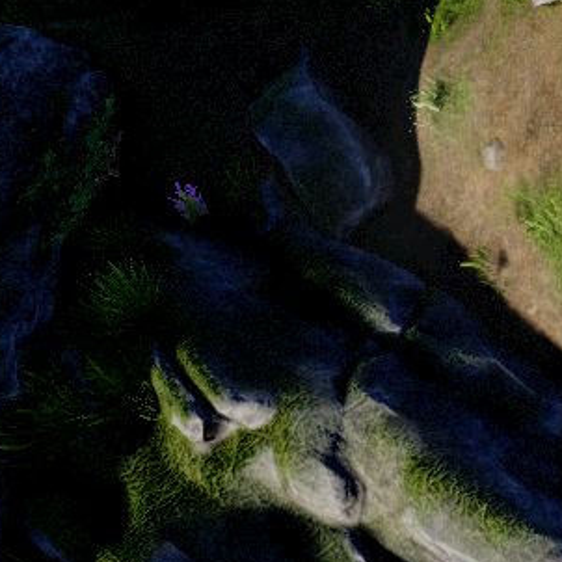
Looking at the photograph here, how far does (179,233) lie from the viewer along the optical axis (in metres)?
8.16

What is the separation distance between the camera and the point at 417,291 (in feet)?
23.1

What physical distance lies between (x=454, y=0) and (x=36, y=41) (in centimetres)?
675

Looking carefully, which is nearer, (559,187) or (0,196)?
(559,187)

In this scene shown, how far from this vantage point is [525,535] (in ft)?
16.6

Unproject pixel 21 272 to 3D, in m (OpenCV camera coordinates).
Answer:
(-3.38, -0.14, 7.67)

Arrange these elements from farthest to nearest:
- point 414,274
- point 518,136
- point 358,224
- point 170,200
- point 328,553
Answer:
point 170,200
point 358,224
point 414,274
point 518,136
point 328,553

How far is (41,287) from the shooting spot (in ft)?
24.9

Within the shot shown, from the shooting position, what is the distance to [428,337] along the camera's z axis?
6.37 metres

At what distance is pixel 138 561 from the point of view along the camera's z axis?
552 centimetres

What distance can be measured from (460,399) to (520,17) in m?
3.96

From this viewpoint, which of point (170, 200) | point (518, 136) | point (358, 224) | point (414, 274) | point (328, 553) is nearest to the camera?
point (328, 553)

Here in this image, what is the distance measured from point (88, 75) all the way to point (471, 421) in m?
7.74

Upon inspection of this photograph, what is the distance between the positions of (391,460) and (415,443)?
10.5 inches

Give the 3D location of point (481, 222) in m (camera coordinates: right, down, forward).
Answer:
(2.39, -0.74, 7.17)

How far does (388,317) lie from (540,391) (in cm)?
165

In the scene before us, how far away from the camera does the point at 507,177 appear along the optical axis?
6614 mm

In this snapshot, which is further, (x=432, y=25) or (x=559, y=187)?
(x=432, y=25)

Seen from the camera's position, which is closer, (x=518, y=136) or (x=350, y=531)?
(x=350, y=531)

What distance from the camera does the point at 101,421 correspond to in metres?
6.29

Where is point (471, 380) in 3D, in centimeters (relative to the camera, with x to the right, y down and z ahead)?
(190, 97, 613)

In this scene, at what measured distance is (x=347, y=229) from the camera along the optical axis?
8.07 meters

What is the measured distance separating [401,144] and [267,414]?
4.48 metres
